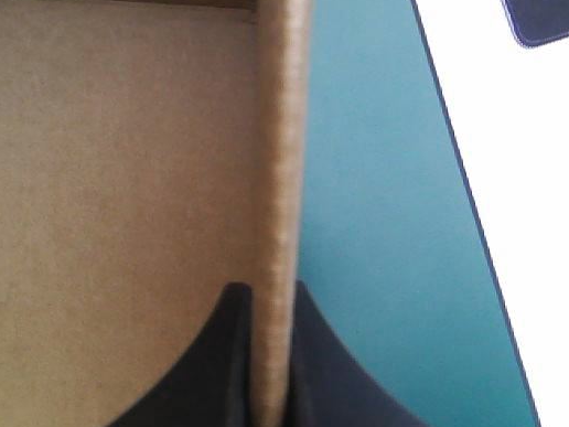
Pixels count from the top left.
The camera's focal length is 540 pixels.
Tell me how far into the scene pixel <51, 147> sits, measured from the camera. About 17.3 cm.
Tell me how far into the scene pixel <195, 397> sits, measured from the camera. About 7.6 cm.
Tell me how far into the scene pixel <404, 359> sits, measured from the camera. About 24.5 cm.
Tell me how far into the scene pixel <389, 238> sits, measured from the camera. About 24.3 cm.
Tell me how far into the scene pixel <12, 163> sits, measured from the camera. About 17.4 cm.
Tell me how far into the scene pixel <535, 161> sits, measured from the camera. About 25.3 cm.
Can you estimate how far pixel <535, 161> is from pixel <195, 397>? About 22.2 cm.
